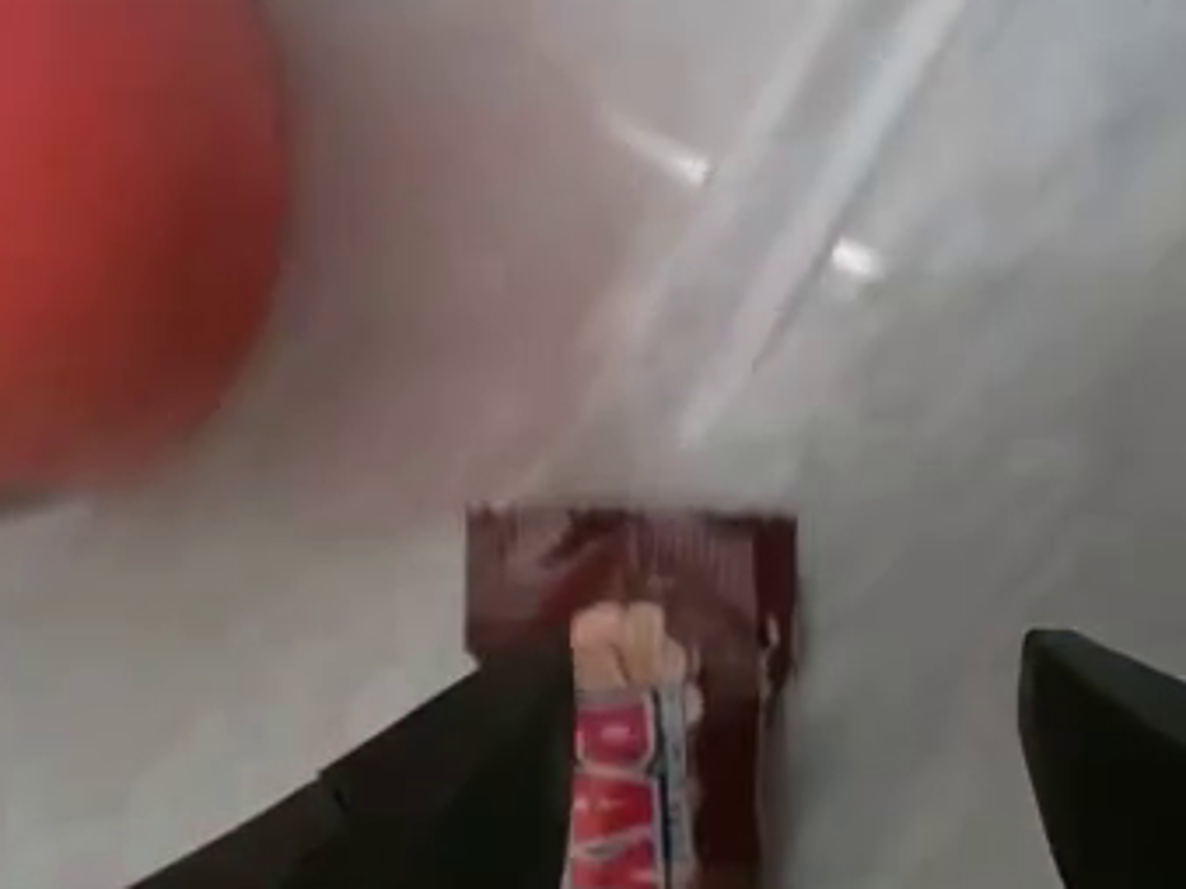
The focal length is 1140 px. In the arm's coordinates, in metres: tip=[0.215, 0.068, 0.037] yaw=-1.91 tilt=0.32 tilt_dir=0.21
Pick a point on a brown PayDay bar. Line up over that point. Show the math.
Brown PayDay bar: pixel (659, 582)
Spot straight below the gripper: (827, 619)
Offset right in the picture ≈ -0.021 m
Offset up in the picture ≈ 0.005 m
Picture right, in the arm's axes = (cos(yaw), sin(yaw)) = (cos(-1.91), sin(-1.91)) = (-0.333, -0.943)
Picture up, in the arm's axes = (-sin(yaw), cos(yaw)) = (0.943, -0.333)
Move = offset right × picture right + offset up × picture up = -0.021 × (-0.333, -0.943) + 0.005 × (0.943, -0.333) = (0.012, 0.018) m
New position = tip + move = (0.215, 0.068) + (0.012, 0.018) = (0.227, 0.086) m
Distance to move = √(0.012² + 0.018²) = 0.022 m
Lined up to begin with (within 0.02 m)? 0.022 ≥ 0.02, so no
